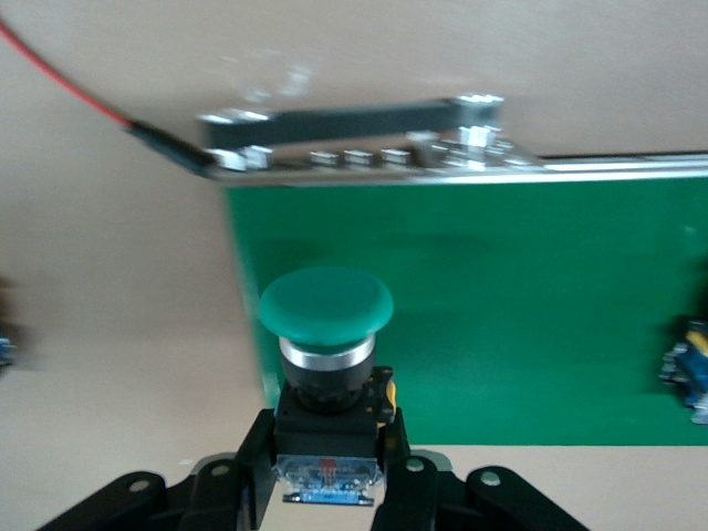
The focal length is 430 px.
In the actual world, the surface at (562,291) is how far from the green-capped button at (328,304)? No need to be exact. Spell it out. eleven centimetres
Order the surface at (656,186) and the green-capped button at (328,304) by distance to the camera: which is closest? the green-capped button at (328,304)
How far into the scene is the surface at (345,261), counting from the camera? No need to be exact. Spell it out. nineteen centimetres
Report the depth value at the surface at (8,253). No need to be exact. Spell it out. twenty-seven centimetres
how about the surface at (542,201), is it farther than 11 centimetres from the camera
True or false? true
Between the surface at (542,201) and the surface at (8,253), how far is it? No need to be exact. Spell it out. thirty-one centimetres
